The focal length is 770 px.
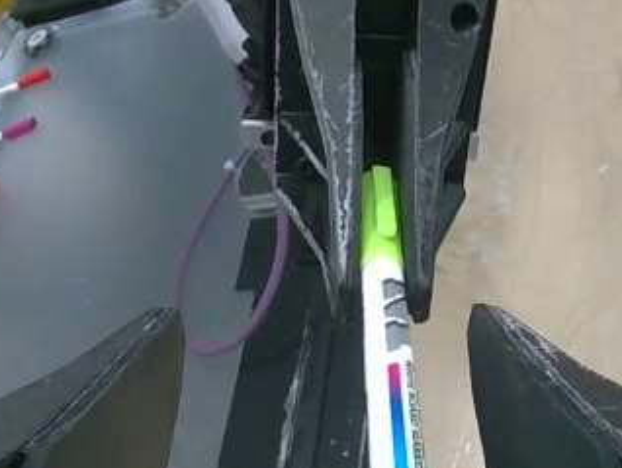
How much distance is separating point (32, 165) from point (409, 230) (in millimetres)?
692

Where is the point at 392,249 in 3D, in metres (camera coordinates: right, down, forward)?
(0.019, 0.004, 0.184)

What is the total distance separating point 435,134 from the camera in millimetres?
193

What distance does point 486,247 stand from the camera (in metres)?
0.526

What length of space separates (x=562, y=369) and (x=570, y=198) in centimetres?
43.9

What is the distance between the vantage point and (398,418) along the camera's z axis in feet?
0.470

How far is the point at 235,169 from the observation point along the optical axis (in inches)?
25.94

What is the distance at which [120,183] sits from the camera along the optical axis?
2.373 ft

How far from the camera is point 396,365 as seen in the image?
0.155m

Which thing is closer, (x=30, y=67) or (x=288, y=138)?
(x=288, y=138)

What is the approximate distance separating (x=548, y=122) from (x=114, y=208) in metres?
0.387

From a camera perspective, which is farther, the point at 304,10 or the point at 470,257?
the point at 470,257

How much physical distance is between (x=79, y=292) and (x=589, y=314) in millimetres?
417

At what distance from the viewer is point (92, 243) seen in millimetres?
691

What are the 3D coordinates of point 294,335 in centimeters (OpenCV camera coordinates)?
(-1.2, 7.1, 54.4)

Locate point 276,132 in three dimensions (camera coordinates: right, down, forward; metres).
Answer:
(-0.011, -0.032, 0.241)

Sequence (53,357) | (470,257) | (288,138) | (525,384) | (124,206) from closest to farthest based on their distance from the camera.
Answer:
(525,384)
(288,138)
(470,257)
(53,357)
(124,206)

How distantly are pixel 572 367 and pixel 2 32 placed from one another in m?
1.008

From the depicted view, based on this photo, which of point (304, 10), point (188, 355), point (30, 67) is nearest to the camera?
point (304, 10)

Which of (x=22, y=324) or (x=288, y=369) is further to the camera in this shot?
(x=22, y=324)

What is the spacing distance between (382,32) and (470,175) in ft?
1.173

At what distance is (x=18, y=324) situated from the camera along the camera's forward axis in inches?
26.59

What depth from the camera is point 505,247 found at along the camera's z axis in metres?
0.520
